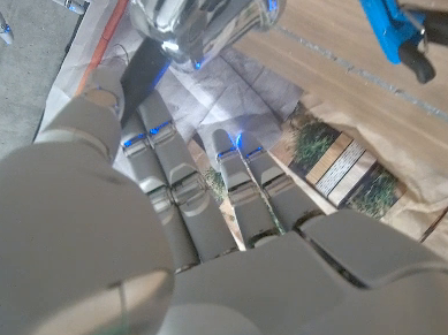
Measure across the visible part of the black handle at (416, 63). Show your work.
Real size ≈ 2.7 cm
Endpoints: (401, 45), (430, 79)
Apparent size = √((430 - 401)² + (79 - 45)²) = 45 px
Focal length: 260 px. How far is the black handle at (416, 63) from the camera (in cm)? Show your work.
Depth = focal length × real size / apparent size = 260 × 2.7 / 45 = 15.6 cm
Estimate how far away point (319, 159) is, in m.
0.559
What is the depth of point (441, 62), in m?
0.203
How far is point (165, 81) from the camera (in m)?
0.722
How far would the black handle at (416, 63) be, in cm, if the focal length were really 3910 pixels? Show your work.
Depth = focal length × real size / apparent size = 3910 × 2.7 / 45 = 234.6 cm
